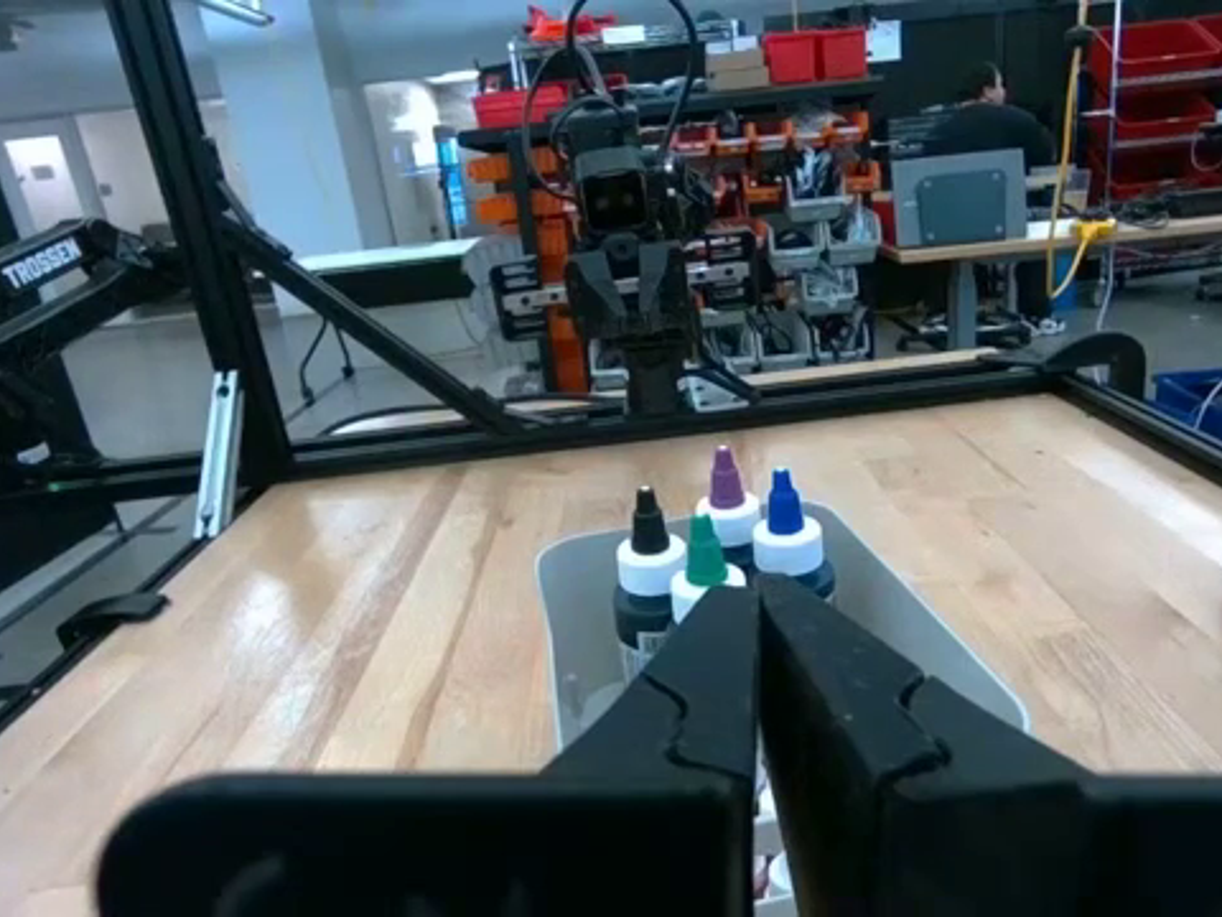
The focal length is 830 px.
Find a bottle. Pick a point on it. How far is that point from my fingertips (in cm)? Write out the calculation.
Where the fingertips would meet: pixel (752, 603), depth ≈ 10.9 cm
Bottle: pixel (790, 533), depth ≈ 32.3 cm
Forward = object depth - fingertip depth = 32.3 - 10.9 = 21.4 cm
Right of the fingertips ≈ 3.5 cm
Down from the fingertips ≈ 0.9 cm
Distance = sqrt(forward^2 + right^2 + down^2) = sqrt(21.4^2 + 3.5^2 + 0.9^2) = 21.7 cm
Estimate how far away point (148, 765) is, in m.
0.385
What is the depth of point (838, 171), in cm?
218.8
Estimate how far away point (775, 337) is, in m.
2.336
